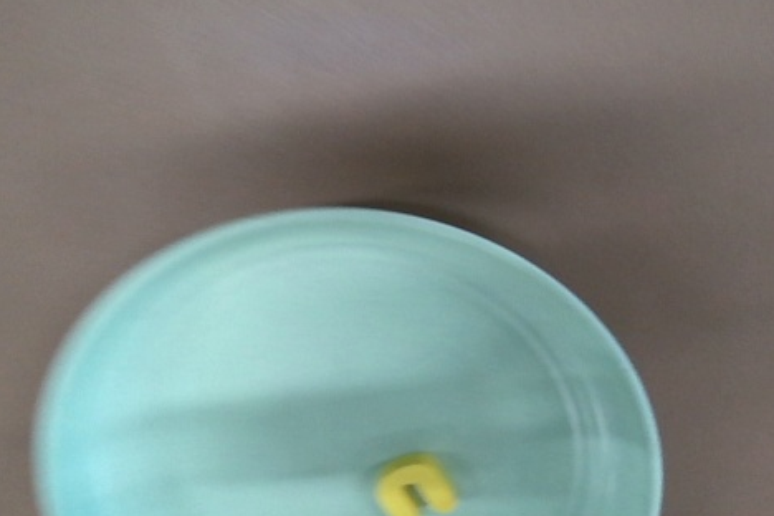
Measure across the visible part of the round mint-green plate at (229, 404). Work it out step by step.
Physical size ≈ 19.3 cm
Opposite edges: (37, 435), (659, 498)
Apparent size = √((659 - 37)² + (498 - 435)²) = 625 px
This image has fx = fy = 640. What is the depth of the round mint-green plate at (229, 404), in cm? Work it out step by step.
Distance from the camera = focal length · physical size / apparent size = 640 · 19.3 / 625 = 19.8 cm
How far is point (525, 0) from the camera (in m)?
0.17
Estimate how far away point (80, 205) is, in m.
0.20
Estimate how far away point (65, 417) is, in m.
0.20
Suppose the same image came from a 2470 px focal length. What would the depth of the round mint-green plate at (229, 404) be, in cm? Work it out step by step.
Distance from the camera = focal length · physical size / apparent size = 2470 · 19.3 / 625 = 76.3 cm
